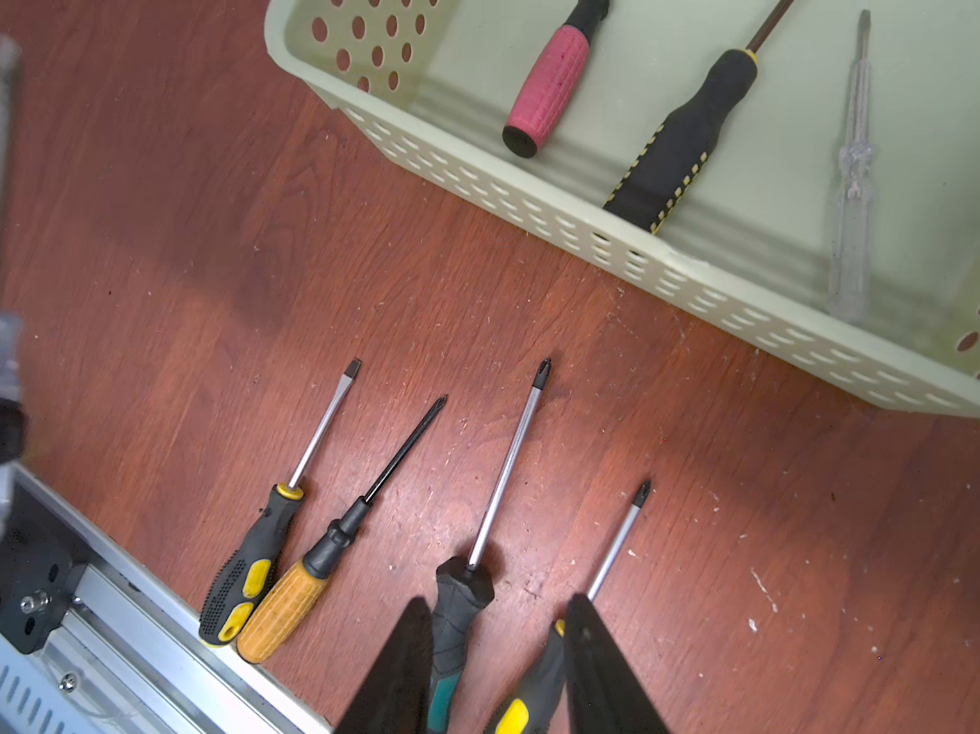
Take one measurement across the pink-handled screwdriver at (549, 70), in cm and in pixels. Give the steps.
Real span ≈ 2.1 cm
Edge pixels: (535, 63), (576, 84)
Apparent span = √((576 - 535)² + (84 - 63)²) = 46 px
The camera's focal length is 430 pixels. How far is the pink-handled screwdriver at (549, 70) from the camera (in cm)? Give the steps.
Depth = focal length · real span / apparent span = 430 · 2.1 / 46 = 19.6 cm
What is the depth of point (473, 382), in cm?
22.2
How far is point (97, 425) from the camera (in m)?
0.27
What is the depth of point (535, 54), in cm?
22.2
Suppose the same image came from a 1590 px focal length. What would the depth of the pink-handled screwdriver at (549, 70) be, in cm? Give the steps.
Depth = focal length · real span / apparent span = 1590 · 2.1 / 46 = 72.6 cm
